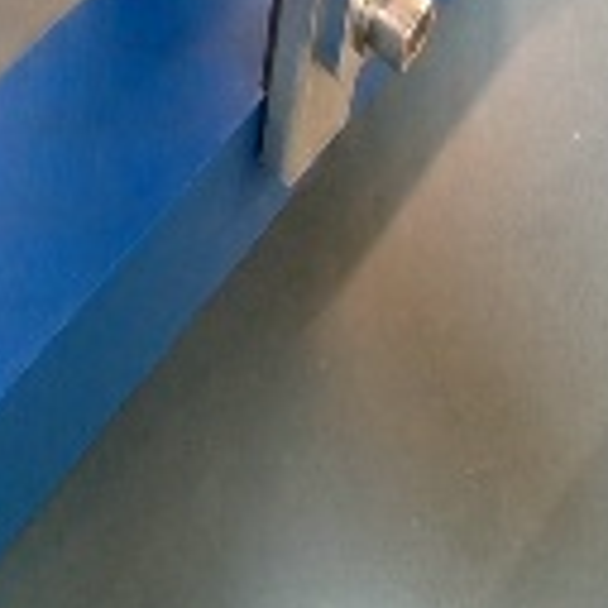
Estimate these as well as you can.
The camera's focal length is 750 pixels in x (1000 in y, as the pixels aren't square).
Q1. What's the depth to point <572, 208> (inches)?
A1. around 6.9in

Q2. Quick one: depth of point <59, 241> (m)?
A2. around 0.127m

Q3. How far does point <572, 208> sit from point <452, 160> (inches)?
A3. around 1.0in

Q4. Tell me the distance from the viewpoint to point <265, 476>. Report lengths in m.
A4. around 0.145m

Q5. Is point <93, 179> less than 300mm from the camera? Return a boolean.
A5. true

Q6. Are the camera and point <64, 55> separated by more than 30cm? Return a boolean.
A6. false

